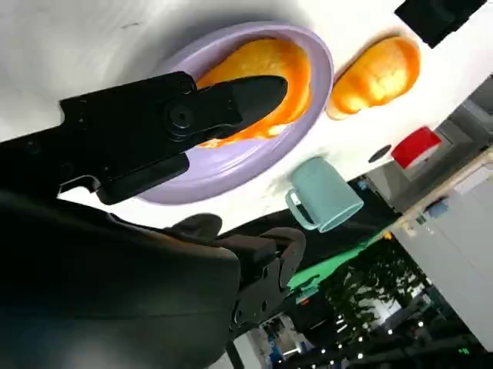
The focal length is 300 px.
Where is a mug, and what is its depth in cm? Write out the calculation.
Location: (322, 191)
Opposite edges: (295, 170), (340, 223)
Apparent size = sqrt((340 - 295)^2 + (223 - 170)^2) = 70 px
Physical size: about 11.2 cm
Depth = focal length * physical size / apparent size = 300 * 11.2 / 70 = 48.0 cm
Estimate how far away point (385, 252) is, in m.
3.965
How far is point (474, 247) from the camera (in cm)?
189.6
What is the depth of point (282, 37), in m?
0.207
